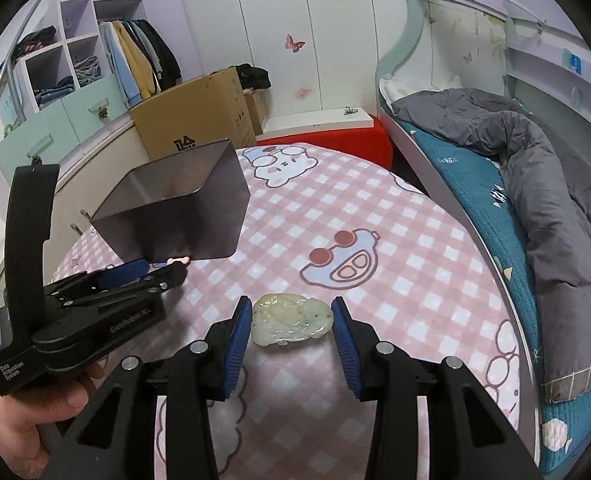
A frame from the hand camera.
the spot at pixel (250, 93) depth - 1069 mm
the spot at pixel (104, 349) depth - 79 mm
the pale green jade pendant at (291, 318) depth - 117 mm
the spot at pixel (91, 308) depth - 80 mm
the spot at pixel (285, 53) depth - 1132 mm
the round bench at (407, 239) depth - 177 mm
